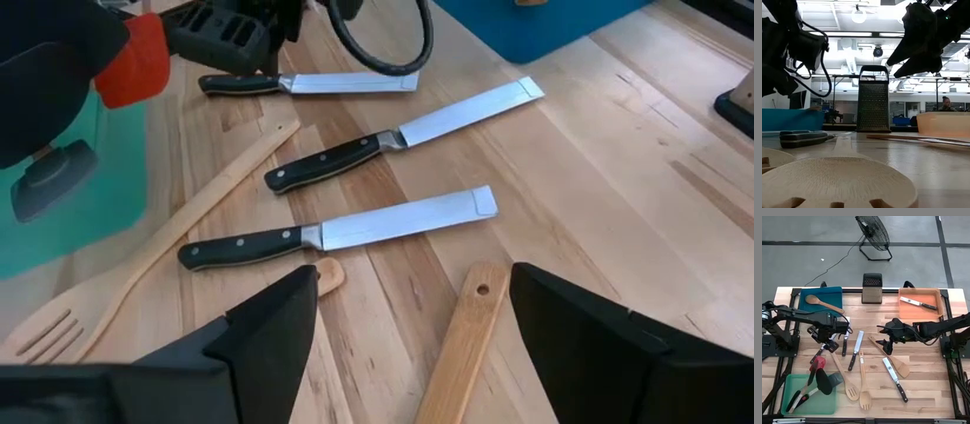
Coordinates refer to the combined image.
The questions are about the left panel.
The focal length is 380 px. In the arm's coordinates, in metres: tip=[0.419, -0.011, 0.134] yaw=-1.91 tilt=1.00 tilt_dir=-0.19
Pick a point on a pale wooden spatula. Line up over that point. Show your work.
Pale wooden spatula: pixel (468, 324)
Going straight down, the gripper lands at: (457, 376)
Error right in the image ~ 0.009 m
Error up in the image ~ 0.030 m
Image right, in the arm's axes = (cos(yaw), sin(yaw)) = (cos(-1.91), sin(-1.91)) = (-0.333, -0.943)
Image up, in the arm's axes = (-sin(yaw), cos(yaw)) = (0.943, -0.333)
Move = error right * image right + error up * image up = 0.009 * (-0.333, -0.943) + 0.030 * (0.943, -0.333) = (0.025, -0.018) m
Target = tip + move = (0.419, -0.011) + (0.025, -0.018) = (0.444, -0.029) m
Length of the move = sqrt(0.025**2 + (-0.018)**2) = 0.031 m
Lined up already (within 0.02 m)? 0.031 >= 0.02, so no
